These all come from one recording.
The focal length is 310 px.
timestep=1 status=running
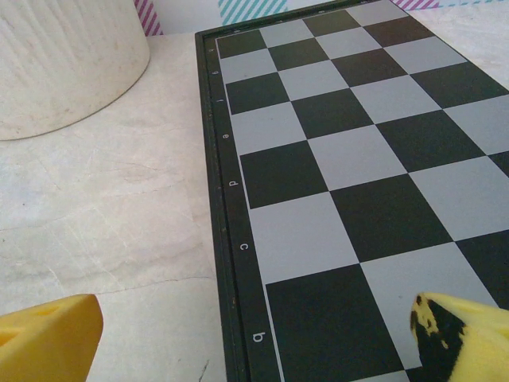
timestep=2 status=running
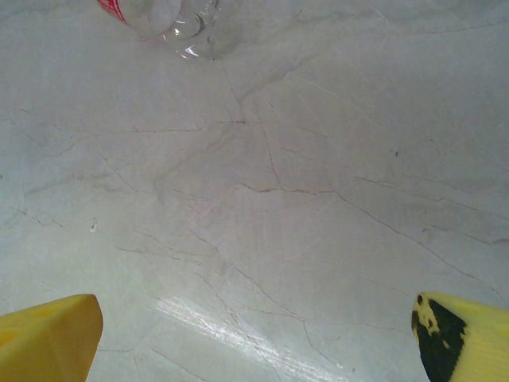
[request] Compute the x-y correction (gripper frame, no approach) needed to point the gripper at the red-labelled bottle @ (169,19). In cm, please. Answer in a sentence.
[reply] Move 5.5cm to the left and 8.4cm up to align with the red-labelled bottle @ (169,19).
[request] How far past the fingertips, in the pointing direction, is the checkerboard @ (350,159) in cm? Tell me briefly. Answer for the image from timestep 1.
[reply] Roughly 8.6cm ahead of the tips.
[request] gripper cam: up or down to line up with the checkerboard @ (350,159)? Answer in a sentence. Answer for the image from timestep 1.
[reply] The gripper should go up.
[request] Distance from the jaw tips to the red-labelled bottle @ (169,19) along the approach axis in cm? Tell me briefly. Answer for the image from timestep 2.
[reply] Roughly 16.2cm.
